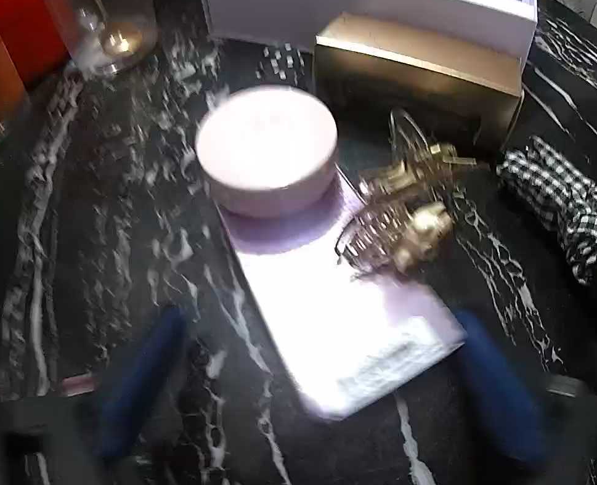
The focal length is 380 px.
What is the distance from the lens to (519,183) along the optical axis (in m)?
0.138

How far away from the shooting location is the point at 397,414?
109mm

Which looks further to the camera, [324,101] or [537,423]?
[324,101]

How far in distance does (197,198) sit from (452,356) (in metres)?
0.121

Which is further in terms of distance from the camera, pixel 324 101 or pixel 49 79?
pixel 49 79

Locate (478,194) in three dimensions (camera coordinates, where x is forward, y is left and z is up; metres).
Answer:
(0.153, -0.079, 0.020)

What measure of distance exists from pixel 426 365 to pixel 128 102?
0.718 feet

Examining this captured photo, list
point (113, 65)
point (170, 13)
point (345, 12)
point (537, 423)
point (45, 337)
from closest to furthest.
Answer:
point (537, 423), point (45, 337), point (345, 12), point (113, 65), point (170, 13)

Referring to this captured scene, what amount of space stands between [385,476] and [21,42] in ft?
1.166

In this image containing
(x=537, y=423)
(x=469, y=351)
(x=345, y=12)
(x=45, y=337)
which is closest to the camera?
(x=537, y=423)

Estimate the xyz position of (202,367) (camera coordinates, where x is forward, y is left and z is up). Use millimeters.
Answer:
(122, 33, -43)

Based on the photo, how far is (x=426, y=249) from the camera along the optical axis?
0.109 metres

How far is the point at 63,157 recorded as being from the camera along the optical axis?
7.36 inches

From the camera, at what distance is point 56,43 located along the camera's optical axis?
24.2cm

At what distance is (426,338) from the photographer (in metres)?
0.106

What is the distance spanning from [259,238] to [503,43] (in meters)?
0.156

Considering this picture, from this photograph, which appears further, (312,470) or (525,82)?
(525,82)

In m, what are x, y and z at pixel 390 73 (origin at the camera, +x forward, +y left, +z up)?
(0.156, -0.042, 0.076)

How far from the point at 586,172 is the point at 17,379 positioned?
286 mm

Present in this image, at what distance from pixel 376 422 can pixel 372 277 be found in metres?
0.047

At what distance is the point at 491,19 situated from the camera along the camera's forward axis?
14.7cm

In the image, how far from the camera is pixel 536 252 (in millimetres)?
134

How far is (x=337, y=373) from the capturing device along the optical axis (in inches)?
4.03
